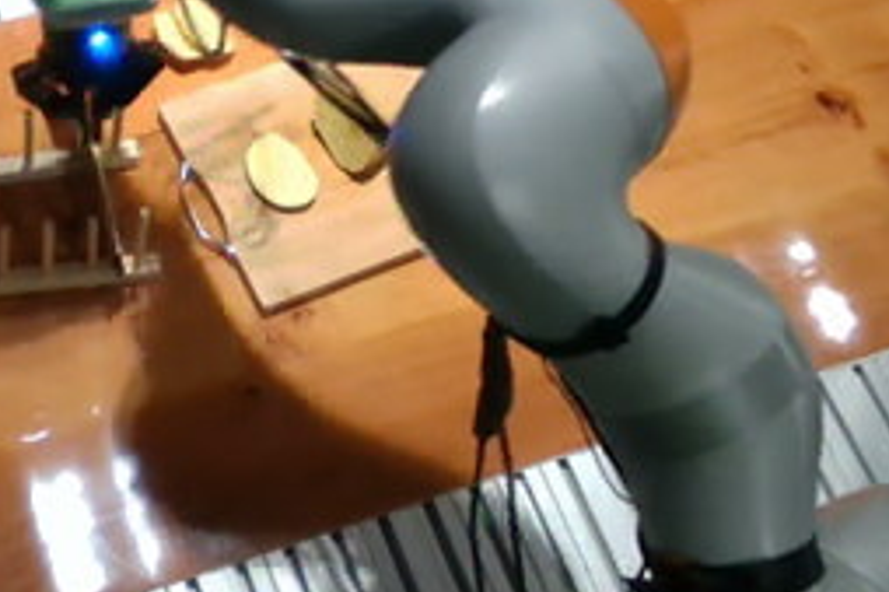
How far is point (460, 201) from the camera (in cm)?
88.3
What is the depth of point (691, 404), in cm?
93.4
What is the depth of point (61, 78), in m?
1.30
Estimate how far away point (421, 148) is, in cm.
89.8
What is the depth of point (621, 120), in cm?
89.9
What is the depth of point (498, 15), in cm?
93.6
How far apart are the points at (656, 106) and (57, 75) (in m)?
0.55
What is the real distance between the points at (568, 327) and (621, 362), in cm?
4.1
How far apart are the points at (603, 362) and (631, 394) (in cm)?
2.8
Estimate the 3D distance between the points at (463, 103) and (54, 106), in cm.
52.5
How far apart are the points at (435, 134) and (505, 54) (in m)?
0.06
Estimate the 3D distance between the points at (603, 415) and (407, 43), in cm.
26.0
